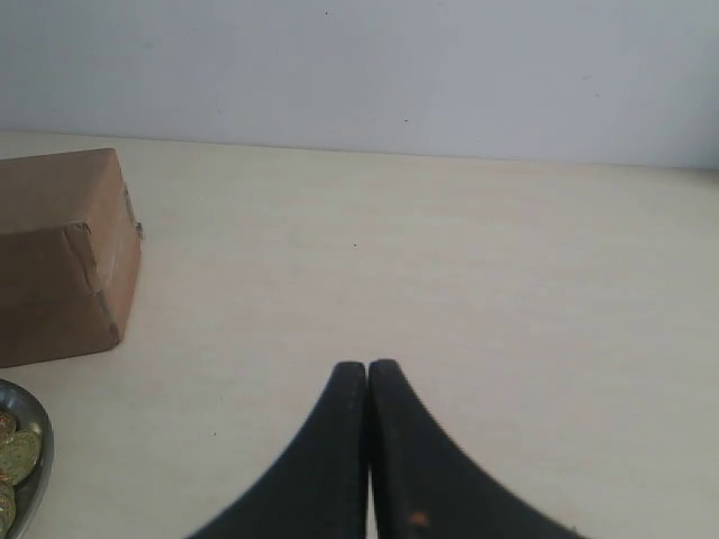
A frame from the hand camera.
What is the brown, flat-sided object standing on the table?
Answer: A cardboard box
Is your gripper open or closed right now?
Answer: Your gripper is closed, with its two dark fingers together.
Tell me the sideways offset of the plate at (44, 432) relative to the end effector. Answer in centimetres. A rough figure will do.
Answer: Left by 18 centimetres
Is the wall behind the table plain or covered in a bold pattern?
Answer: Plain, with no bold pattern
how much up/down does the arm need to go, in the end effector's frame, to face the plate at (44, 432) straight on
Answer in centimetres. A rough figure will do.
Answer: Down by 14 centimetres
